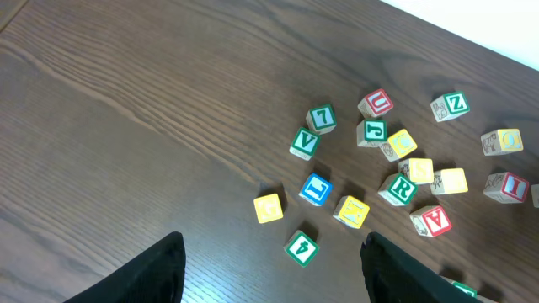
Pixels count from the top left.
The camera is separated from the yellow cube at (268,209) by 330 millimetres.
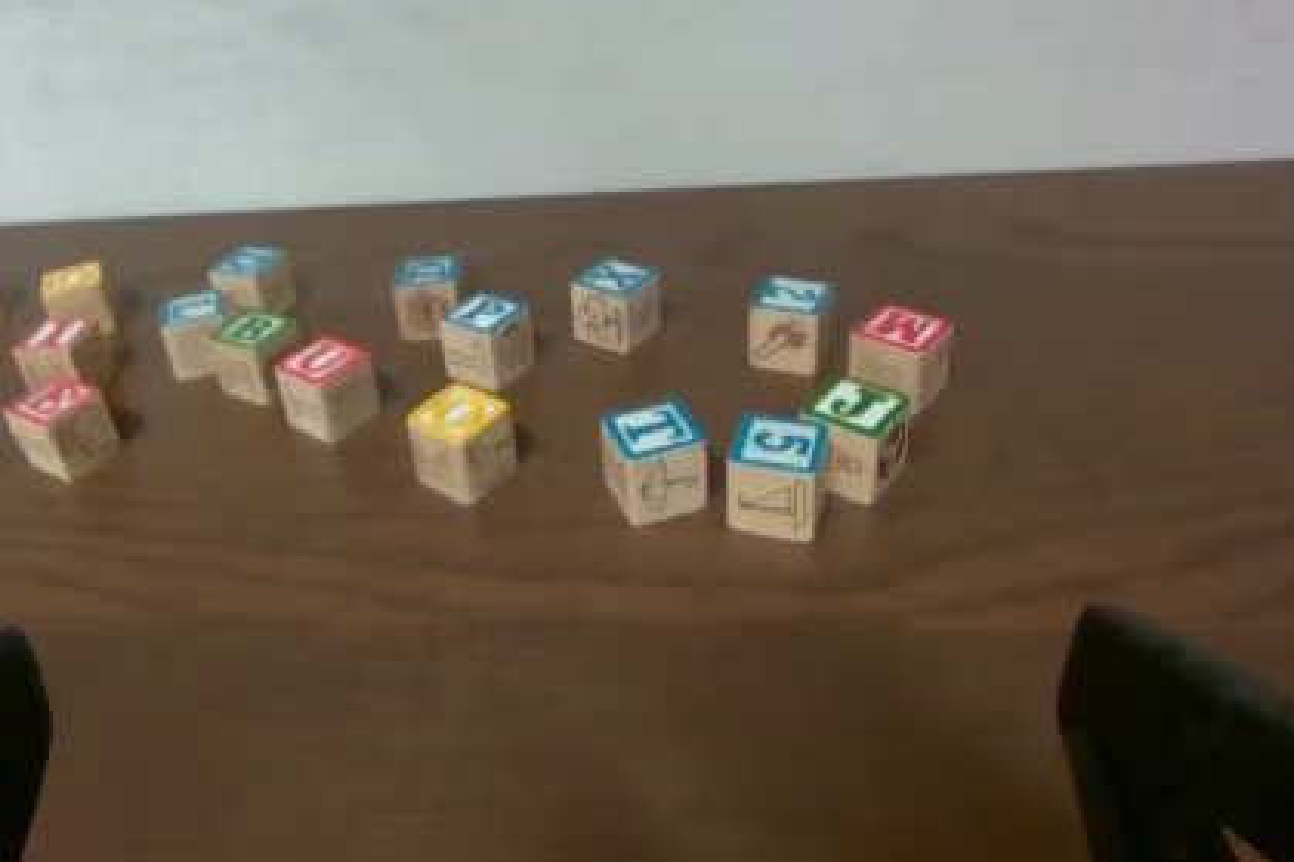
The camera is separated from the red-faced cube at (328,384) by 412 millimetres.
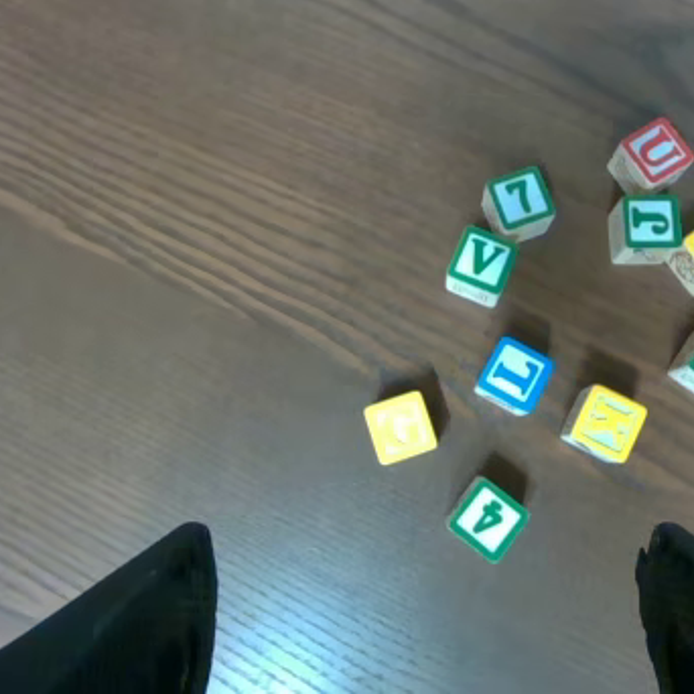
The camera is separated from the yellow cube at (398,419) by 331 millimetres.
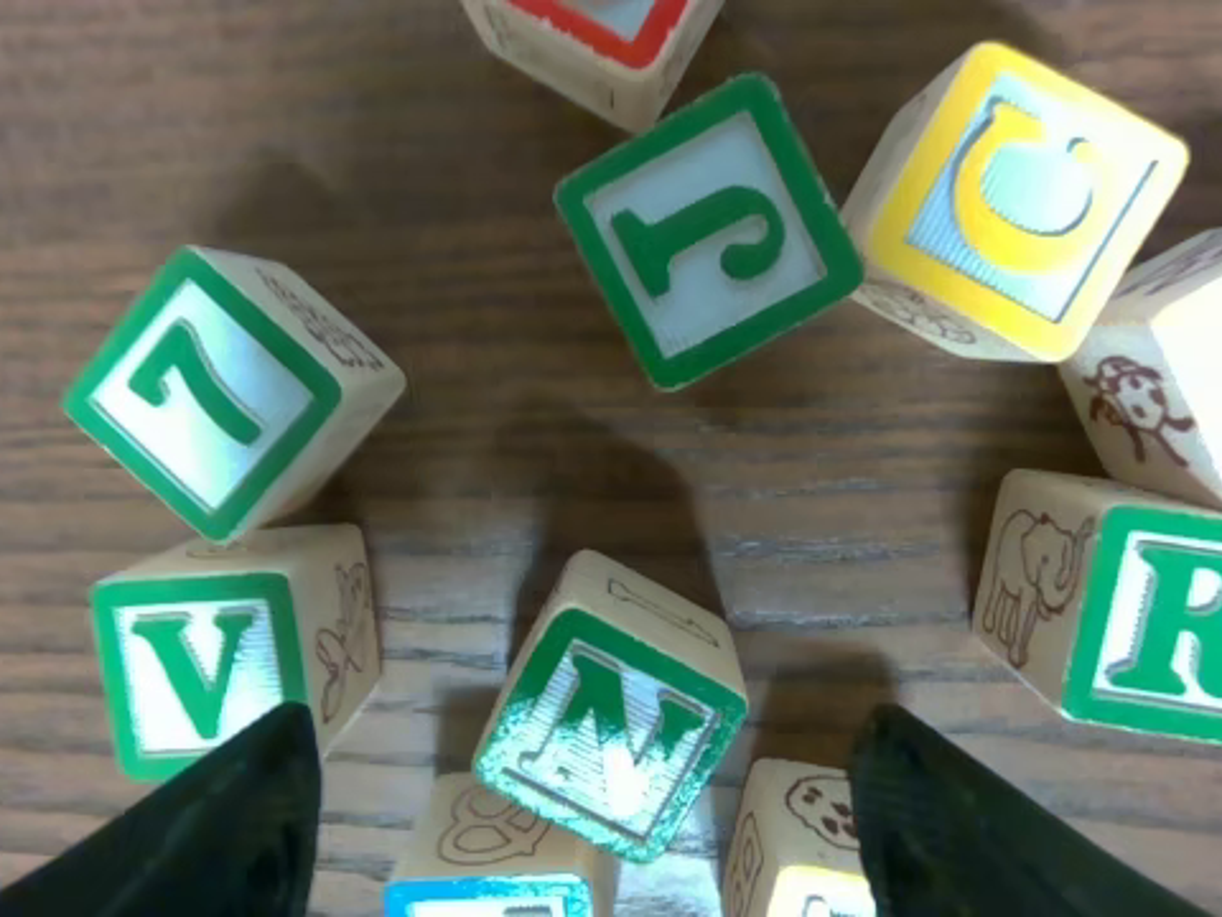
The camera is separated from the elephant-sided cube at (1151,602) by 106 millimetres.
